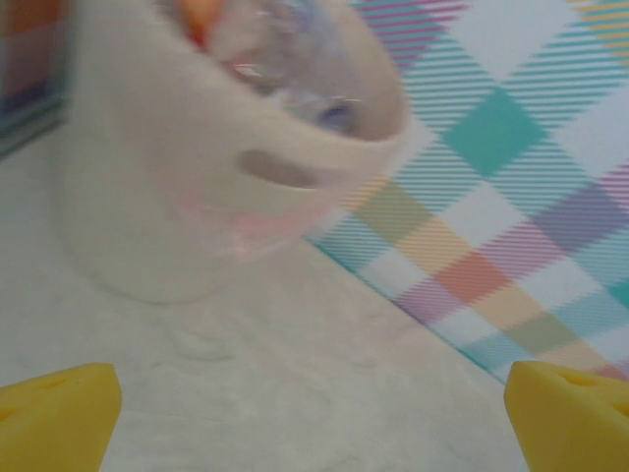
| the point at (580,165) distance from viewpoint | 0.462 meters |
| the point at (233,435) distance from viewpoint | 0.401 meters |
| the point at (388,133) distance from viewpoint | 0.333 meters |
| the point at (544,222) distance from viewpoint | 0.522 meters |
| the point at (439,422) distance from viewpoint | 0.587 meters |
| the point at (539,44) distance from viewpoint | 0.394 meters |
